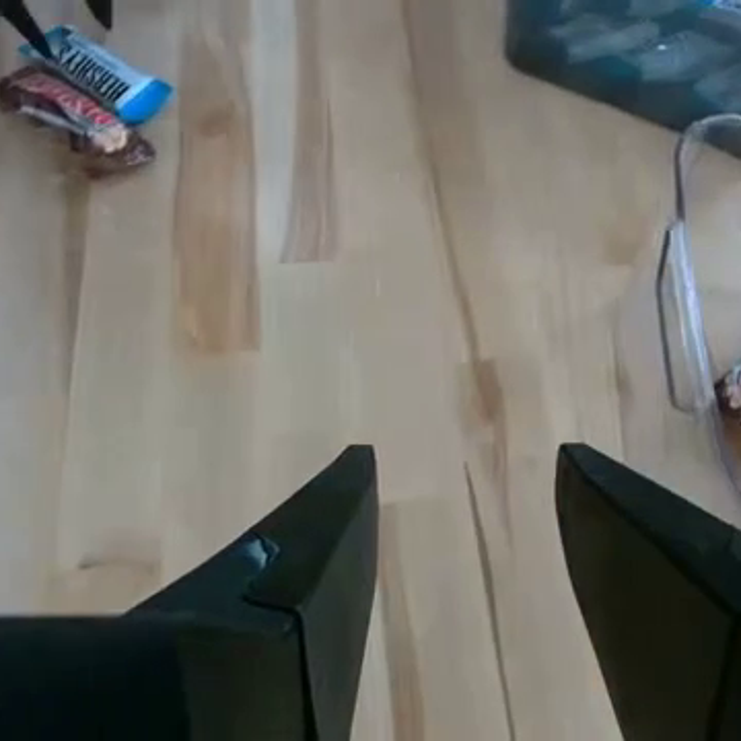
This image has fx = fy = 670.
Must the end effector translate rightward to align with the dark brown candy bar at <38, 95>?
Nope

From the camera's perspective on the wrist, up or down to point at the dark brown candy bar at <38, 95>? Reply in plain English.
In this camera frame, the fingers aim at the dark brown candy bar at <38, 95> once they move up.

How much reach is still needed along the approach axis to get level with the dark brown candy bar at <38, 95>? I need it in mm. Reply in plain English.
The approach depth from the fingertips to the dark brown candy bar at <38, 95> is about 283mm.

